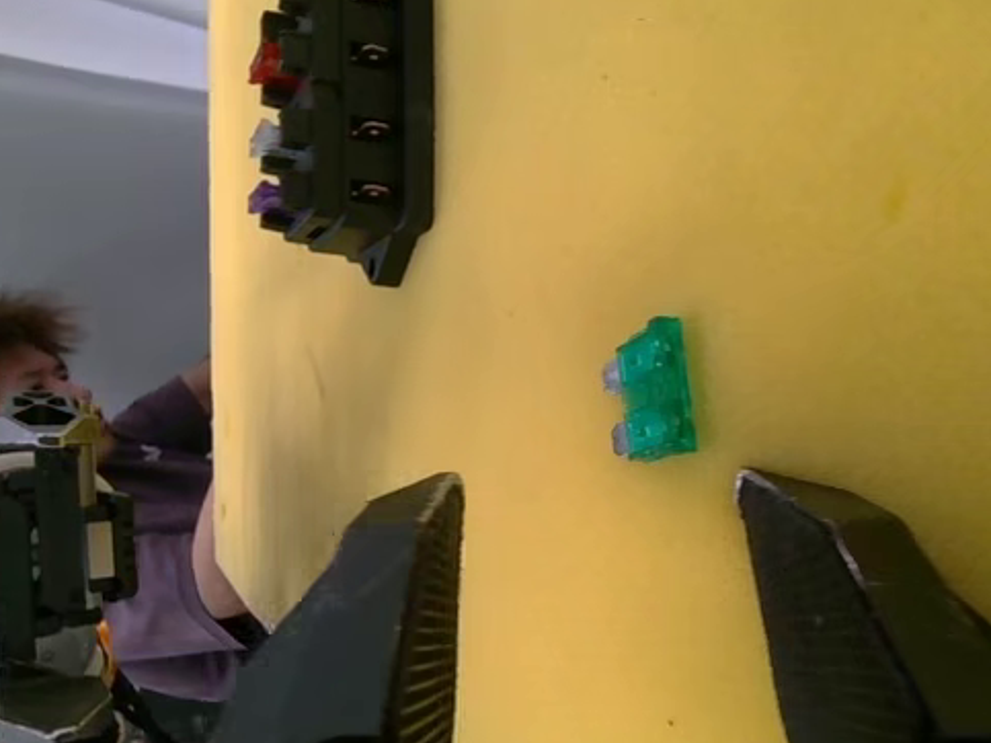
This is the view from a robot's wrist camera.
What is the longest measurement of the tiny green plastic fuse?
roughly 0.7 in
Camera-to-tiny green plastic fuse range?
roughly 4.3 in
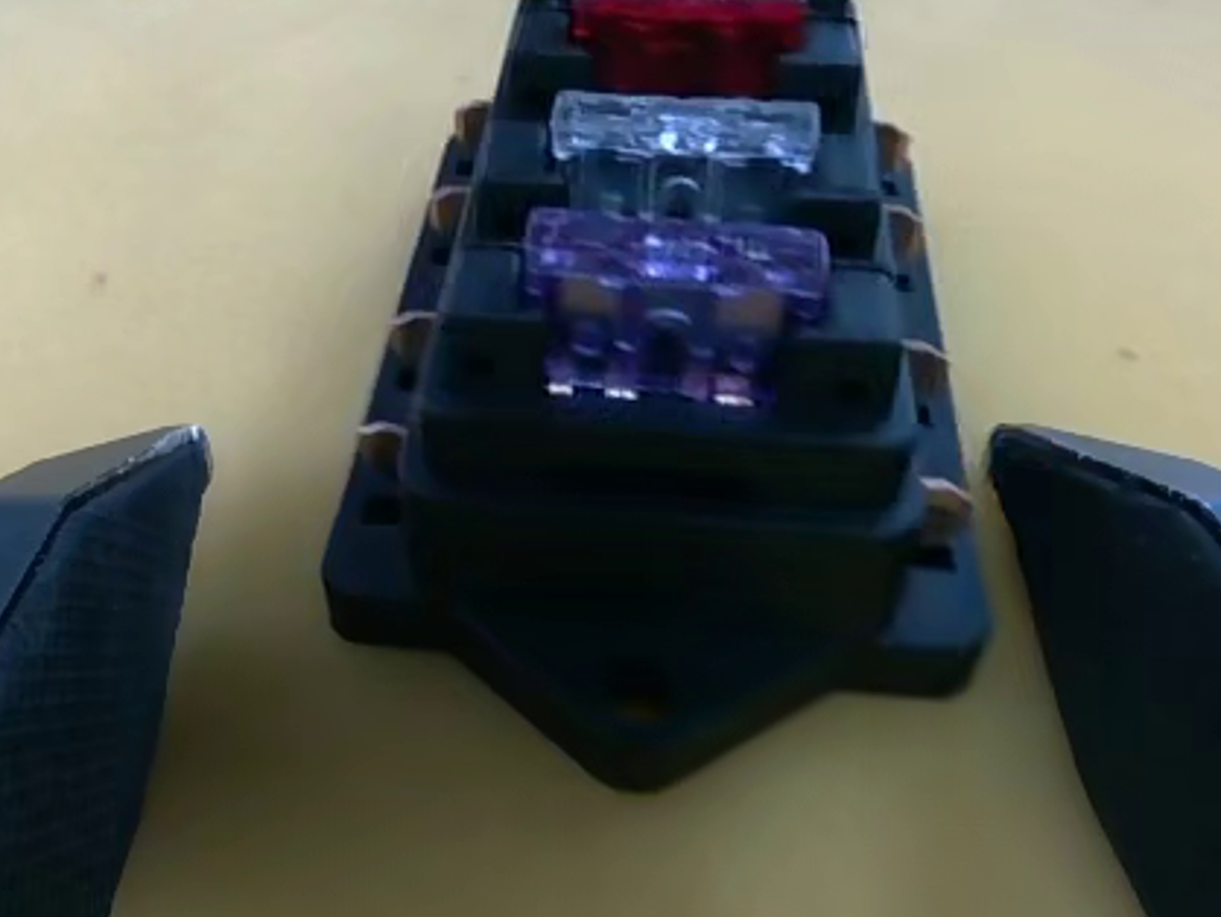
What is the longest measurement of the purple fuse @ (661, 305)?
roughly 0.8 in
Camera-to-purple fuse @ (661, 305) range?
roughly 3.2 in
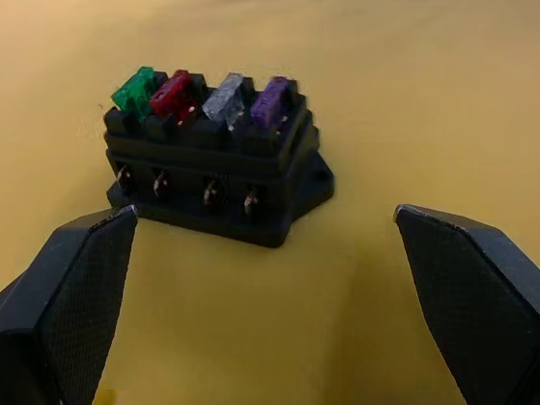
Camera-to-red fuse @ (174, 99) range?
roughly 4.9 in
